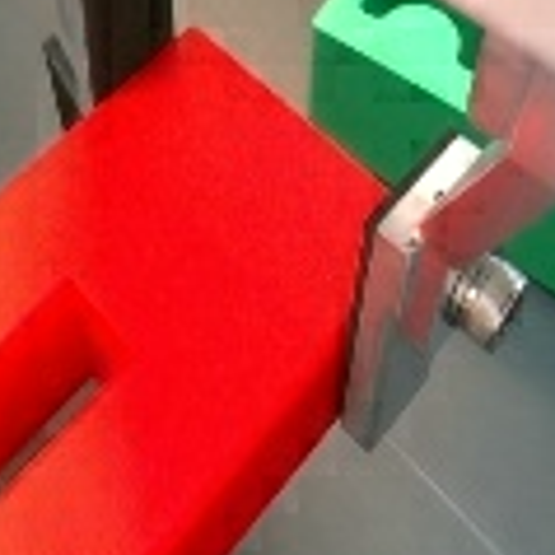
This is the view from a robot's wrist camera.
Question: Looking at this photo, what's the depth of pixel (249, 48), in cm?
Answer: About 41.0 cm

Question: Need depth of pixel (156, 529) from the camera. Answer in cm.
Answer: About 11.5 cm

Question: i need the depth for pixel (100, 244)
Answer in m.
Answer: About 0.142 m

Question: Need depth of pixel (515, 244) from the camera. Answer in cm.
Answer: About 33.2 cm

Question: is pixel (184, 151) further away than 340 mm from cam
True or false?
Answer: False

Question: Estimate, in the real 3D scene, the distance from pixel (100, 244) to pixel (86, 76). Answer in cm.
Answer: About 3.5 cm

